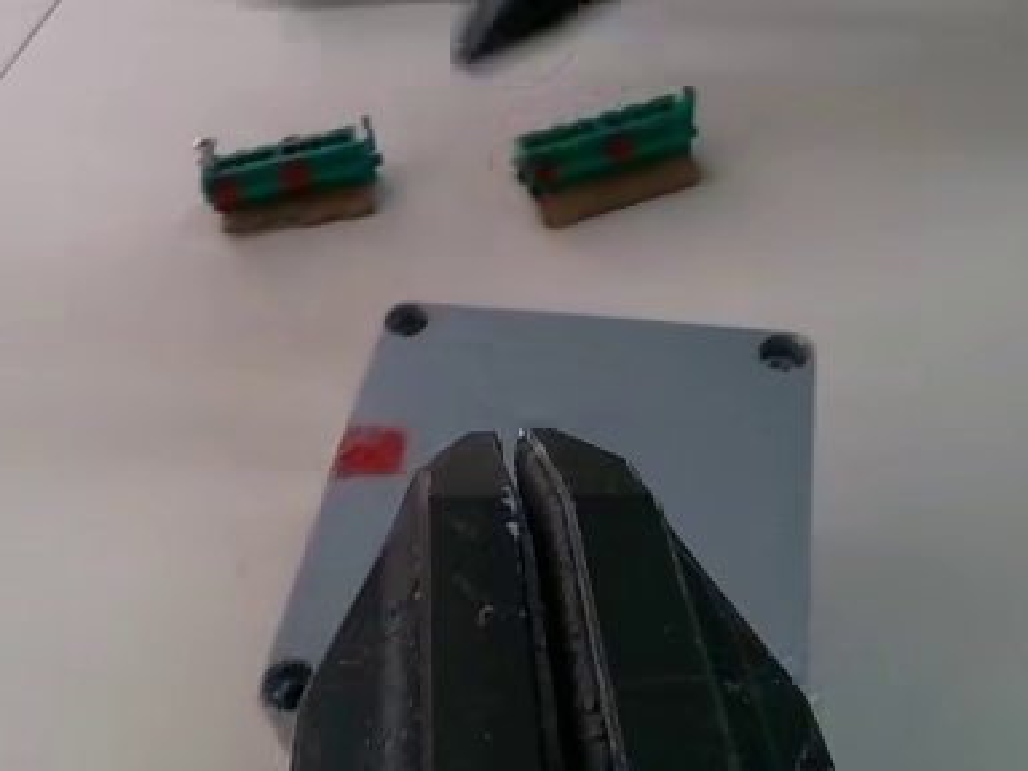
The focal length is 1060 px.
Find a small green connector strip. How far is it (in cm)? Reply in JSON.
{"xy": [630, 137], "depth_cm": 26.7}
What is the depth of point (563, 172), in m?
0.267
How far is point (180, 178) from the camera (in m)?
0.304
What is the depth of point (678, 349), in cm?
16.7
